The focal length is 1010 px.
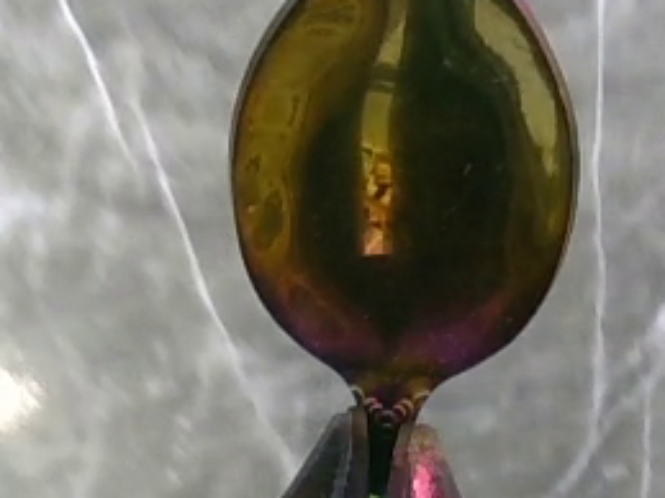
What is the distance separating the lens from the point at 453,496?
10.8cm

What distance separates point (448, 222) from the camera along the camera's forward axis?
0.130 metres

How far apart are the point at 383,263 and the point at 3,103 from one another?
8.55 inches

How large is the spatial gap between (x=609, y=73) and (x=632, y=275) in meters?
0.073

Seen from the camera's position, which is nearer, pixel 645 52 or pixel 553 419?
pixel 553 419

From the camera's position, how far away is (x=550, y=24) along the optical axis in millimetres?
352

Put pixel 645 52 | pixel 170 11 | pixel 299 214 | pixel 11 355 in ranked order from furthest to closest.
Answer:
pixel 645 52, pixel 170 11, pixel 11 355, pixel 299 214

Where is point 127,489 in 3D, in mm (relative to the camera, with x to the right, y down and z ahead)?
(-61, 73, 306)

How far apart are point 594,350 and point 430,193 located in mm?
227

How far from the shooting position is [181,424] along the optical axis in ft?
1.020

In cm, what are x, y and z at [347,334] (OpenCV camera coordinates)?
(0.2, 1.1, 13.3)

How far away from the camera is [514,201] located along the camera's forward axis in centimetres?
13.1

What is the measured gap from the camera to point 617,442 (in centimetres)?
33.5

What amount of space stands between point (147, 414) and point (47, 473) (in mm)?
33

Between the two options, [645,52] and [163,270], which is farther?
[645,52]

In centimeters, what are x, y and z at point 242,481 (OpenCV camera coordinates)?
(-2.7, 7.2, 31.1)

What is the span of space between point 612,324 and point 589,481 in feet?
0.179

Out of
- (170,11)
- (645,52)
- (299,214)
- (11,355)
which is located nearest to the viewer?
(299,214)

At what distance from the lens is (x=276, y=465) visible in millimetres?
314

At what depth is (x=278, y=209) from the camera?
0.424ft

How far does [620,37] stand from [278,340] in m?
0.163

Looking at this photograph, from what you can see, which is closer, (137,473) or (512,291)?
(512,291)

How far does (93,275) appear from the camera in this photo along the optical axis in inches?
12.32
